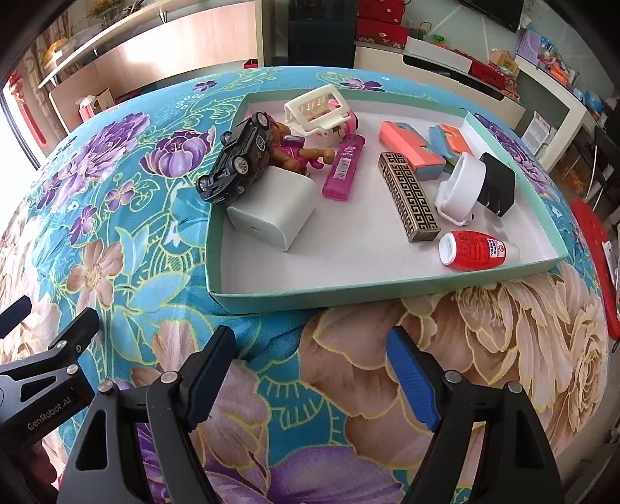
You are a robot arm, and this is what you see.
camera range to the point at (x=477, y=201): 17.3 centimeters
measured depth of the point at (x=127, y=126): 24.3 centimeters
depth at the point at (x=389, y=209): 16.3 centimeters
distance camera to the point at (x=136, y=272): 13.7 centimeters
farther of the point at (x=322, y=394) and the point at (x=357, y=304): the point at (x=357, y=304)
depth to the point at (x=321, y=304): 12.0 centimeters
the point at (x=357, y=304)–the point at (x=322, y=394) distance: 5.3 centimeters
